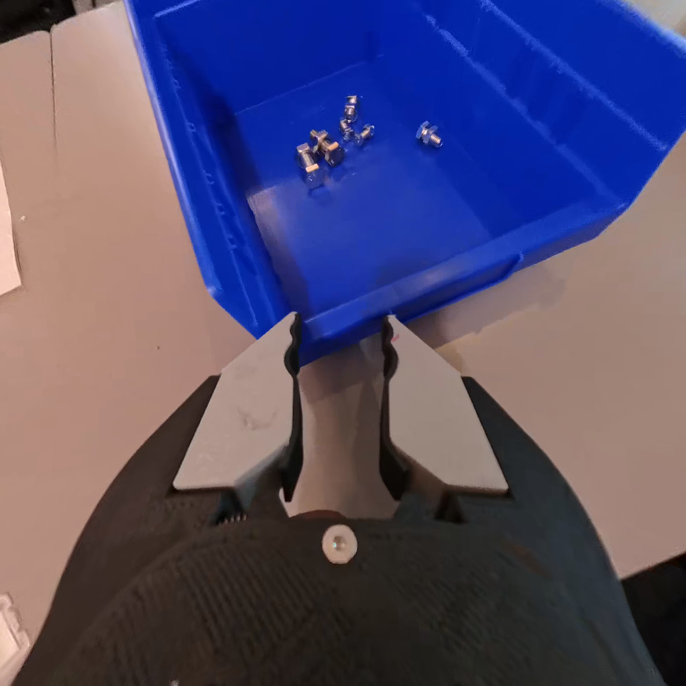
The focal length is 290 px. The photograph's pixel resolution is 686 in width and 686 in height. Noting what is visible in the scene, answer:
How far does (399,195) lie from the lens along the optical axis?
0.234 metres

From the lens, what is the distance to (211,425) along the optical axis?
7.6cm

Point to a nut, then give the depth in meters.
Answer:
[428,133], 0.235 meters

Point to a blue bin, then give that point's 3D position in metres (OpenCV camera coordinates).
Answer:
[208, 208], at (-0.067, -0.067, 0.143)

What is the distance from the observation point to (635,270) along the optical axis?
0.195 m

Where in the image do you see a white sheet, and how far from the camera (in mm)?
[7, 252], 265 mm

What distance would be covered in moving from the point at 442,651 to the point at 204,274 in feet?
0.410

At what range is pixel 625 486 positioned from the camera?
157 mm

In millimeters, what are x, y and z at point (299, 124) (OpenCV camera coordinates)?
(-41, -207, 272)

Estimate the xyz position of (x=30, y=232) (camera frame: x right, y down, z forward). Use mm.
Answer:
(-294, -103, 270)

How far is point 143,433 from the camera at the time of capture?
197mm

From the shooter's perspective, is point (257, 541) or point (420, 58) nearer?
point (257, 541)

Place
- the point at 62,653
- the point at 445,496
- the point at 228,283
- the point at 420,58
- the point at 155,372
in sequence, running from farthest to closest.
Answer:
1. the point at 420,58
2. the point at 155,372
3. the point at 228,283
4. the point at 445,496
5. the point at 62,653

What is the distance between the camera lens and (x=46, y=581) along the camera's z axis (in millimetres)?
173

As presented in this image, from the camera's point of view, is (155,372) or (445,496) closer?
(445,496)

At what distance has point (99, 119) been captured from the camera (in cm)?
31.5

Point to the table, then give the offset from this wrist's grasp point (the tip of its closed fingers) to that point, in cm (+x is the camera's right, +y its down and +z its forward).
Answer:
(111, 334), offset (-18.0, 0.8, 7.2)

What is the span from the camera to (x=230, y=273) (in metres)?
0.132

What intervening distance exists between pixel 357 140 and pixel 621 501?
0.315 m

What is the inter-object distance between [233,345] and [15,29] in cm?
216.8

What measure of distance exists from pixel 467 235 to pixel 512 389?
0.115 metres
